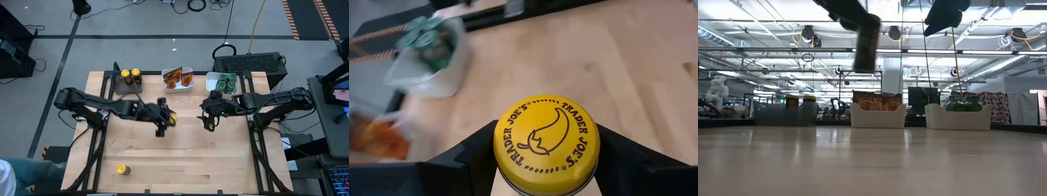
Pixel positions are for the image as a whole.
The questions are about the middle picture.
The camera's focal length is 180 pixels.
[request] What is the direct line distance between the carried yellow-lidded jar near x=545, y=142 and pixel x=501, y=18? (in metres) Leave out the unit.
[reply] 0.521
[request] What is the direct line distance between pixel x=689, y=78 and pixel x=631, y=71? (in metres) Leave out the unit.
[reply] 0.089
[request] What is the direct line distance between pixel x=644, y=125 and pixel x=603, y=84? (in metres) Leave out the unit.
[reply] 0.100
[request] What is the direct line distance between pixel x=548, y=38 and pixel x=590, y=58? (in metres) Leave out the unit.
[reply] 0.124
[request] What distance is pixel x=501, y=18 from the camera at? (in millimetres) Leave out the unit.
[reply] 520
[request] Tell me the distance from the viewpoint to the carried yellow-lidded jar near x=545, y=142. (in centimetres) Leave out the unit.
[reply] 7.5
